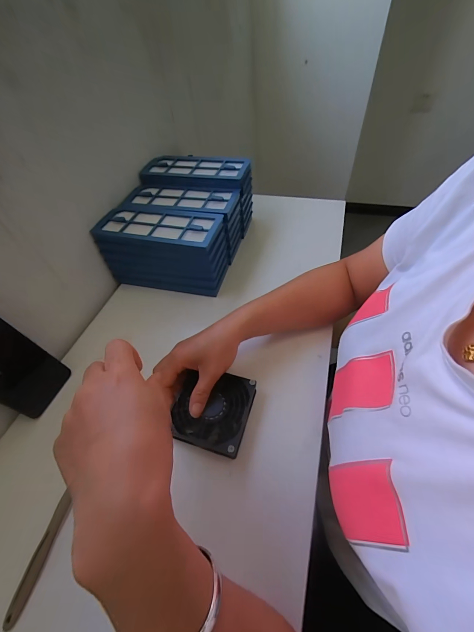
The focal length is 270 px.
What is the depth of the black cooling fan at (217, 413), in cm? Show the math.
Opposite edges: (226, 372), (203, 449)
Real size ≈ 10.2 cm
Apparent size = sqrt((226 - 203)^2 + (449 - 372)^2) = 80 px
Distance from the camera = focal length * real size / apparent size = 270 * 10.2 / 80 = 34.4 cm
